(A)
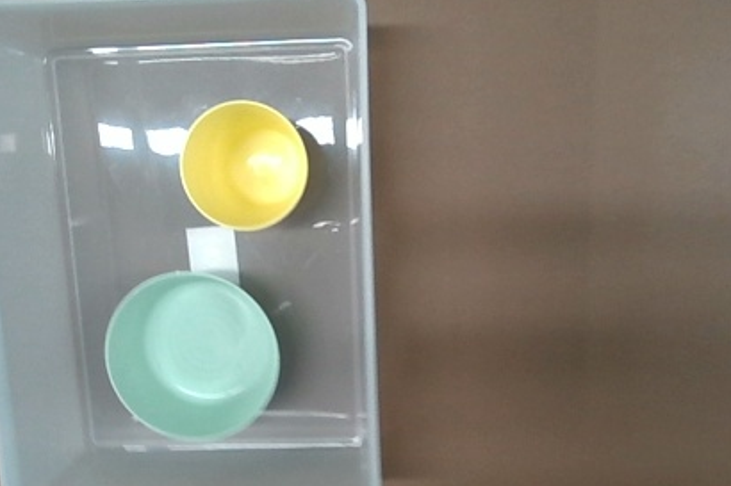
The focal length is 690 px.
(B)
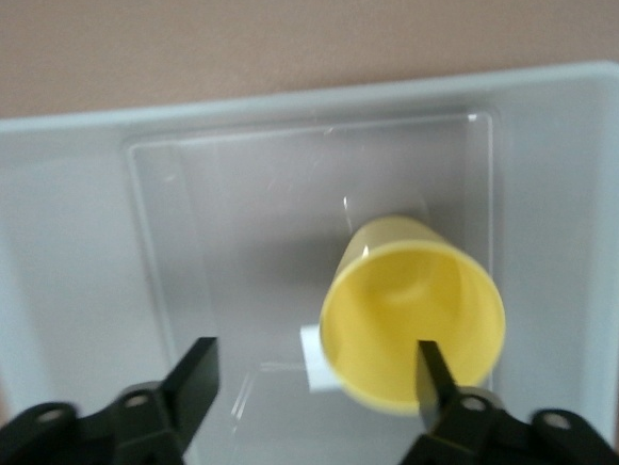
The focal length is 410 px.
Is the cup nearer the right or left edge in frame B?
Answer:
Right
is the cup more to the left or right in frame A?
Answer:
Left
